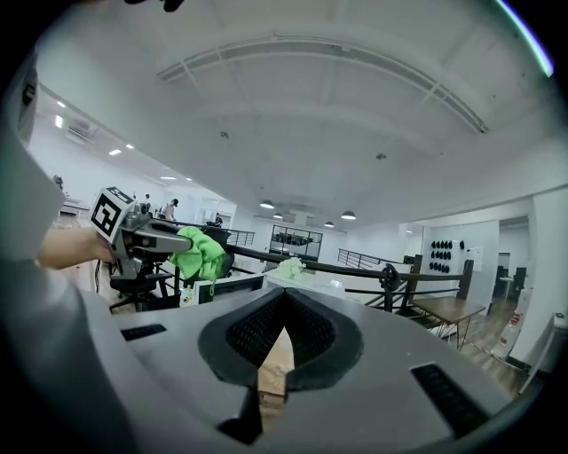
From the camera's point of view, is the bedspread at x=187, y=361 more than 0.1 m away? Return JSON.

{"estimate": null}

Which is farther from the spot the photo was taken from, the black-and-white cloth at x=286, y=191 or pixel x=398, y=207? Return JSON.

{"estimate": null}

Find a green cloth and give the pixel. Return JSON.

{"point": [201, 252]}

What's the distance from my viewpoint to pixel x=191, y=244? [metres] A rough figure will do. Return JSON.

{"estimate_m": 0.2}

